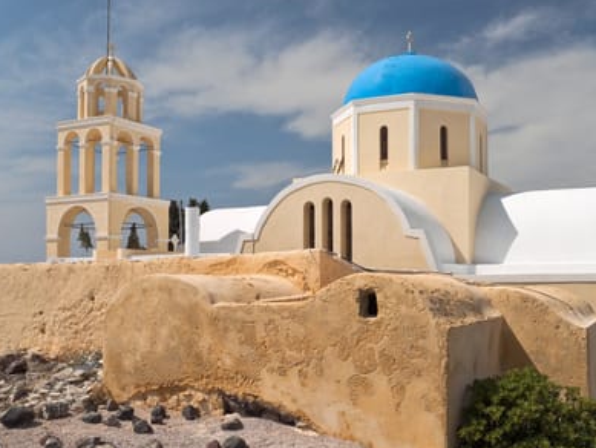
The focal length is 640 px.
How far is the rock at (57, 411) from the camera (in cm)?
600.4
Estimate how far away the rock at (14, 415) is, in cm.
566.8
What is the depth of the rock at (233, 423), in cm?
550.8
